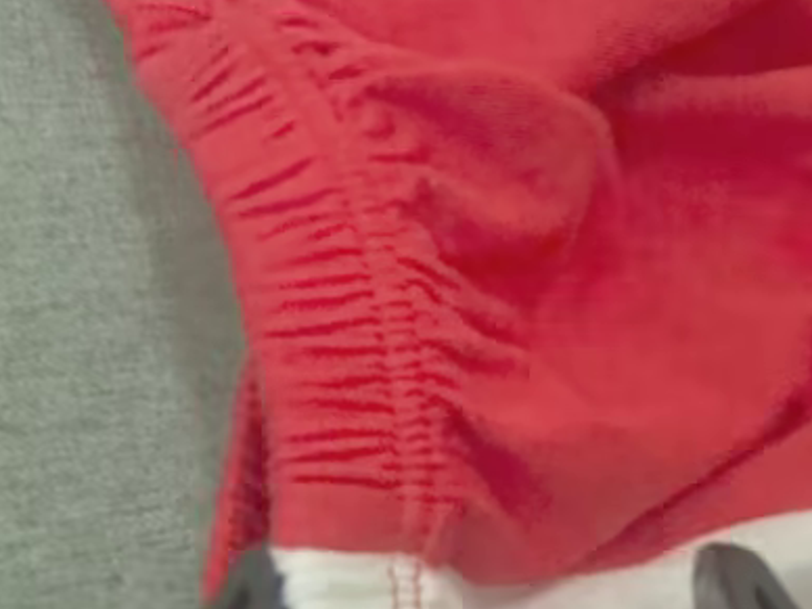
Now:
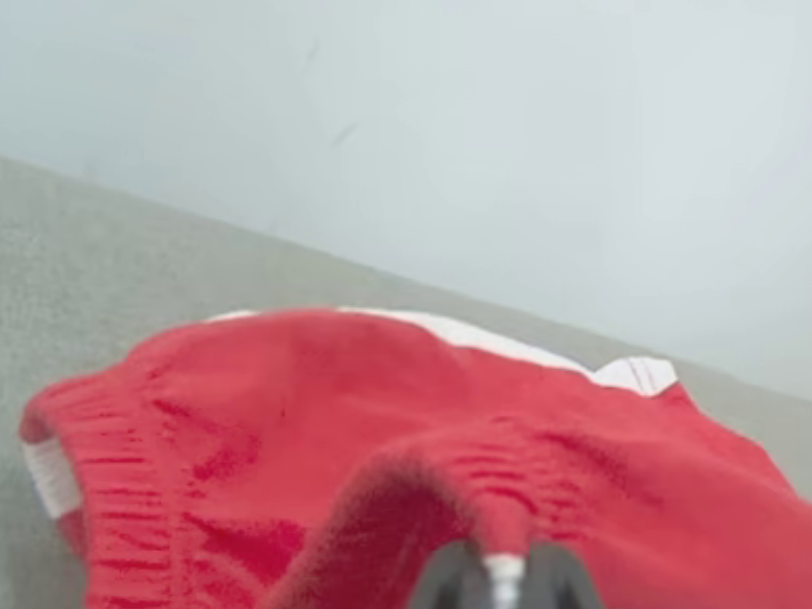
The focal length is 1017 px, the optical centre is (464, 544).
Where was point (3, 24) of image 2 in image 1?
out of view
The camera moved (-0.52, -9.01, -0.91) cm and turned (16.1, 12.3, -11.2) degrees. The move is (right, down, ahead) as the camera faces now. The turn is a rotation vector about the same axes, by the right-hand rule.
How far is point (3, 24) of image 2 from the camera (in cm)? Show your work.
In image 1: out of view, so can't triangulate
Depth ≈ 47.9 cm
